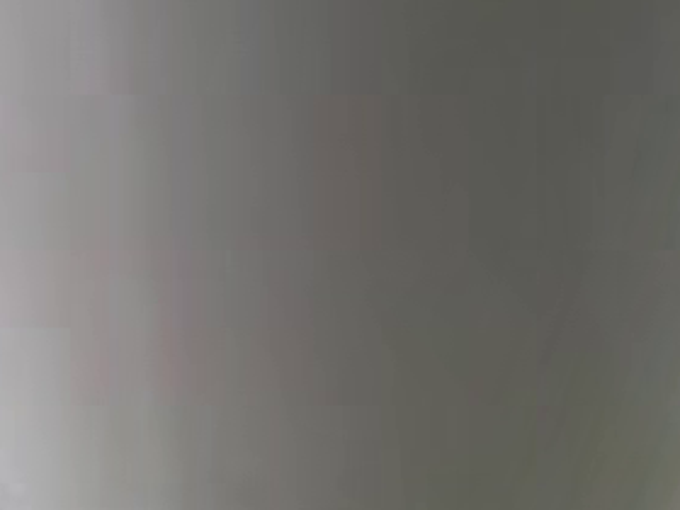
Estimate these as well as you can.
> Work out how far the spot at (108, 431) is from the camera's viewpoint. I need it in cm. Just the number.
5.7
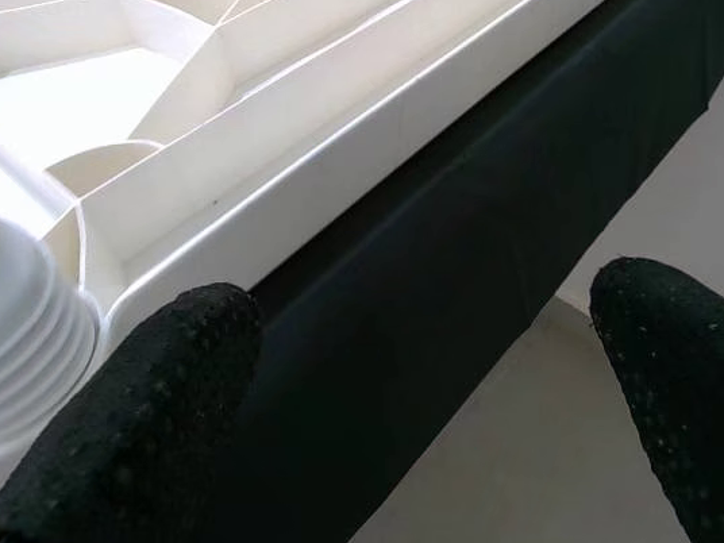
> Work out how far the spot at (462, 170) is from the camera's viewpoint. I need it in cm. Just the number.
21.5
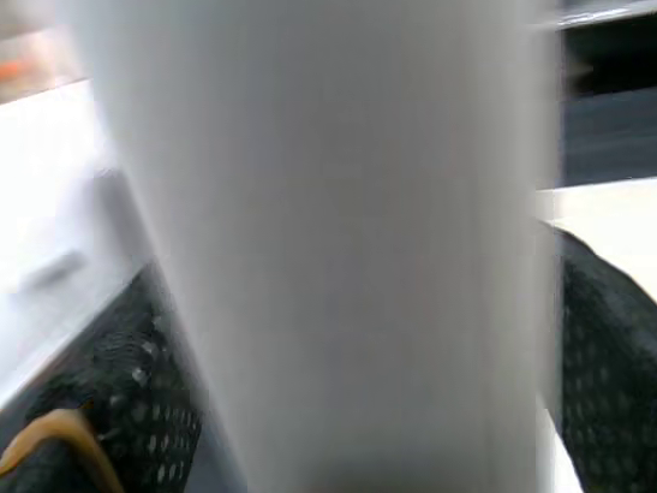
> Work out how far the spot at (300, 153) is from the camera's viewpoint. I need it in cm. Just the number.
4.6
